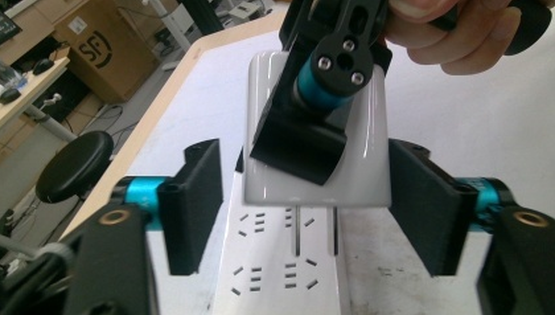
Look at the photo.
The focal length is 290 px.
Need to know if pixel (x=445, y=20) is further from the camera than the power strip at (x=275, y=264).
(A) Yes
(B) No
B
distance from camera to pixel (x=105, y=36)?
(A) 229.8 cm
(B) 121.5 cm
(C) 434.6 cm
A
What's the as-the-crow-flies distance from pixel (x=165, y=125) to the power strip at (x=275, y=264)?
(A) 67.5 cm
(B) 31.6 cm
B
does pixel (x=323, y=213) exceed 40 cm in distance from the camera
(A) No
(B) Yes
A
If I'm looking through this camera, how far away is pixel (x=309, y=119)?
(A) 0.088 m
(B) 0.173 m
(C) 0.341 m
A
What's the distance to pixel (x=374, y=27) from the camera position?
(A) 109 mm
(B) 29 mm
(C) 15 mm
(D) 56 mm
A
